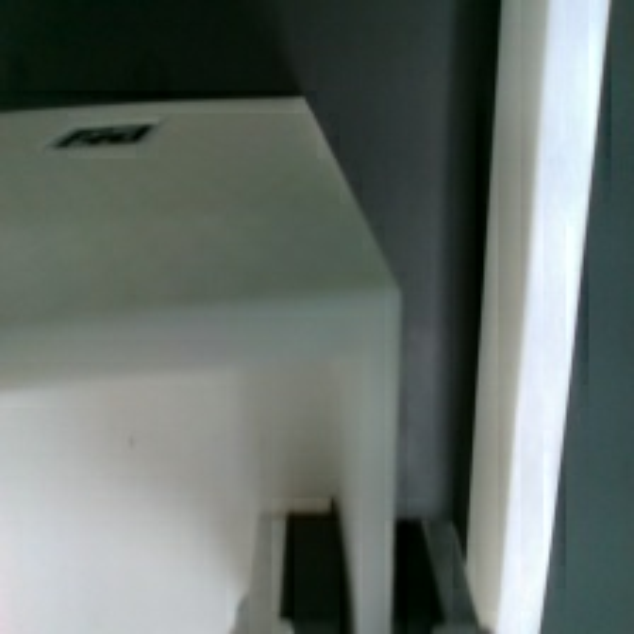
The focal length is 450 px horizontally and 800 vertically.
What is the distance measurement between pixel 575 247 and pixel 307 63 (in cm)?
10.1

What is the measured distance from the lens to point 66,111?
153 millimetres

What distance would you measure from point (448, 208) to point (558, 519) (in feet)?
0.353

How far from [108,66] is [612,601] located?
0.887 ft

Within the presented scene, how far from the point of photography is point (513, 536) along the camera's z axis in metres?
0.177

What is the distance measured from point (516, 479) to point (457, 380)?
0.111ft

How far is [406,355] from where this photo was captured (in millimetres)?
189

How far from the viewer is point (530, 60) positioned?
0.490 ft

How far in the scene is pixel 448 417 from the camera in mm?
198

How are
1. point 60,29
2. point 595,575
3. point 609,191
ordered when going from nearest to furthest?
point 60,29 < point 609,191 < point 595,575

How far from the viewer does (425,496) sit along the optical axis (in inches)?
8.03

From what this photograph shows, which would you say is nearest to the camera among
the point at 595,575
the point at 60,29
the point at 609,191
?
the point at 60,29

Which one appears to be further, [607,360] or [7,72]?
[607,360]

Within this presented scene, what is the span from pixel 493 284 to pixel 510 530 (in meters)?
0.055

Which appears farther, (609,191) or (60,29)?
(609,191)

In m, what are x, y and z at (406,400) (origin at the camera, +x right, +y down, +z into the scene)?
(0.037, 0.022, 0.193)

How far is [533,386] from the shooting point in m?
0.165

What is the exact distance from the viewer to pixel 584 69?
14.4 cm

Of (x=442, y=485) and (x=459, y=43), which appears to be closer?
(x=459, y=43)

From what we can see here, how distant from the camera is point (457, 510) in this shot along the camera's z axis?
0.208m

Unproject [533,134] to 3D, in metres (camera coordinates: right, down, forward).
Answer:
(0.071, -0.033, 0.150)

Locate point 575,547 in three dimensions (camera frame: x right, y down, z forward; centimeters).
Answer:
(12.5, 6.5, 22.0)

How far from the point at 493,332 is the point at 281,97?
98mm
